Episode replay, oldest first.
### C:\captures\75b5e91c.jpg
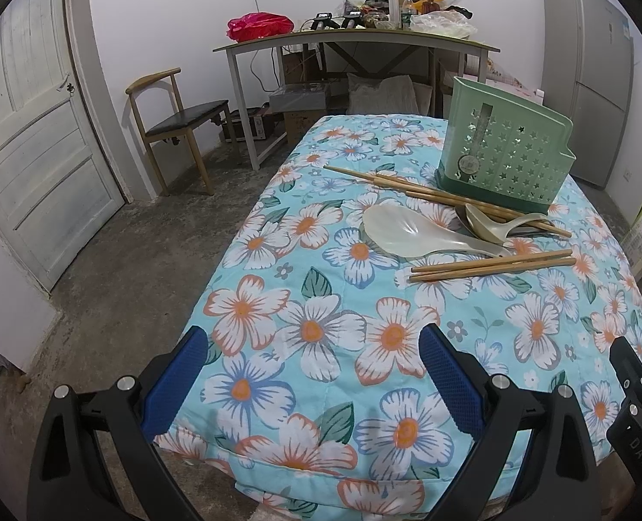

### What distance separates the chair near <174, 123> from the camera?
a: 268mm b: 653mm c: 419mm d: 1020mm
d

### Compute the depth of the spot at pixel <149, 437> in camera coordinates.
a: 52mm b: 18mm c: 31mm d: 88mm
a

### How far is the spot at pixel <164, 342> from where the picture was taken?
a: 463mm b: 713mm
b

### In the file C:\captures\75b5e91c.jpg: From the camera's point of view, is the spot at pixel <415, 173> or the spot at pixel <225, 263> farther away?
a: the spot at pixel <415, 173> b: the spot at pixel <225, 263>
a

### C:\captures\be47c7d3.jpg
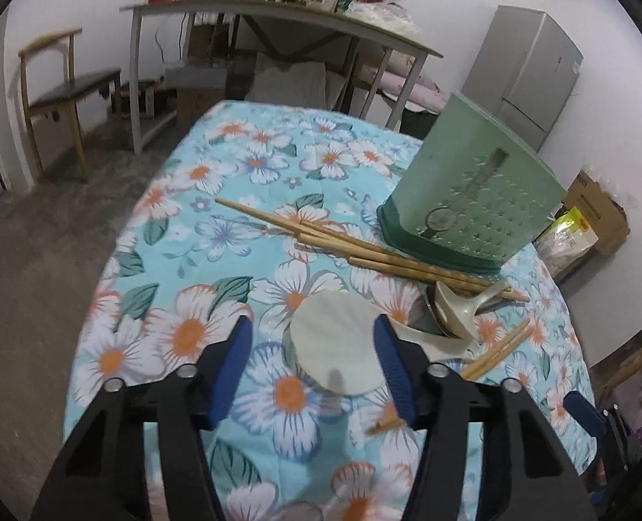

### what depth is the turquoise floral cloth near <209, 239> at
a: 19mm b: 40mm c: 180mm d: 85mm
c

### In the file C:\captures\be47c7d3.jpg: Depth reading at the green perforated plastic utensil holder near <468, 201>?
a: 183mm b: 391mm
a

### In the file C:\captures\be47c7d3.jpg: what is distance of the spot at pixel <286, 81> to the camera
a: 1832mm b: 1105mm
b

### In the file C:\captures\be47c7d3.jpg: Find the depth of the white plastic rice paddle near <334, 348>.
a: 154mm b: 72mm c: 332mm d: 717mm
a

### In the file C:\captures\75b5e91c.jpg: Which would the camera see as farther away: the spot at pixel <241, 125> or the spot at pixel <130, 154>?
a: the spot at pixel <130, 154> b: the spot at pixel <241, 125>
b

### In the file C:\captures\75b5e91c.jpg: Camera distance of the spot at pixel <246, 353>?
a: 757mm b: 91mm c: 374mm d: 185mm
d

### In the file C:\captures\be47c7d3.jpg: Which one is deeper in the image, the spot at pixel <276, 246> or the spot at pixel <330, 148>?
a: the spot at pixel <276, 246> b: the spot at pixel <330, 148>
b

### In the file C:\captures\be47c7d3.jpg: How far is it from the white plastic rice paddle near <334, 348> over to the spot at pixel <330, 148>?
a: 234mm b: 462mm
a

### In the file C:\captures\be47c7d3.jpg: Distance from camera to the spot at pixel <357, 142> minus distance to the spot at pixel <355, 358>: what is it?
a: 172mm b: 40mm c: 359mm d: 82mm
a

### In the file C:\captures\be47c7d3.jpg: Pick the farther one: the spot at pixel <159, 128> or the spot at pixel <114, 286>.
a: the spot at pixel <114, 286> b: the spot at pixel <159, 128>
b

